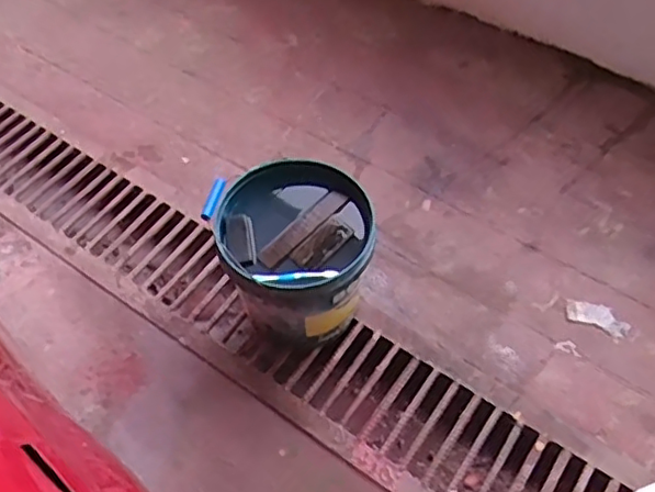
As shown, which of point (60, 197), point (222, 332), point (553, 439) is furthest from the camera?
point (60, 197)

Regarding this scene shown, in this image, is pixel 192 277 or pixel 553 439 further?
pixel 192 277

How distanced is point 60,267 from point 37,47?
3.289ft

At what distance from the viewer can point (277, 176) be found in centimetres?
145.2

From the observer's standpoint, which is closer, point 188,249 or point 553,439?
point 553,439

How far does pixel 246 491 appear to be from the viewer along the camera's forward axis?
4.250 feet

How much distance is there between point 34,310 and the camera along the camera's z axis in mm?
1590

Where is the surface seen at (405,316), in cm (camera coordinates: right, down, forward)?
(18.0, 16.4, 152.0)

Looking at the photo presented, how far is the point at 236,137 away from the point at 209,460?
38.14 inches

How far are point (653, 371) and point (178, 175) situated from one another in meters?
1.29

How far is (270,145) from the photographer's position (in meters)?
1.92

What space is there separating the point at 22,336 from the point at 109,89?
919 millimetres

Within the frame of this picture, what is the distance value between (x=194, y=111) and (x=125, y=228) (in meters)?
0.45

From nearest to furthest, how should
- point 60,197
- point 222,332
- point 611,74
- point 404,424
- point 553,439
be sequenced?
point 553,439, point 404,424, point 222,332, point 60,197, point 611,74

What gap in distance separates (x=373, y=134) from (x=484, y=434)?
2.918ft

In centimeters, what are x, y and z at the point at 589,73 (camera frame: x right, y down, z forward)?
(84.0, -55.4, 213.6)

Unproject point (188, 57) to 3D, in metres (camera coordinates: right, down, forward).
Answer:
(-0.466, -0.629, 2.156)

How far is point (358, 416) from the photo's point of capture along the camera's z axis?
59.78 inches

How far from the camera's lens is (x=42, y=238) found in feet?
5.58

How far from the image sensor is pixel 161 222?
177.8cm

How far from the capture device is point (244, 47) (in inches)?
86.20

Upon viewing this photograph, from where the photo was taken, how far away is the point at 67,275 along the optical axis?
162.7 cm

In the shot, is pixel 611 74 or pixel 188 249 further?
pixel 611 74
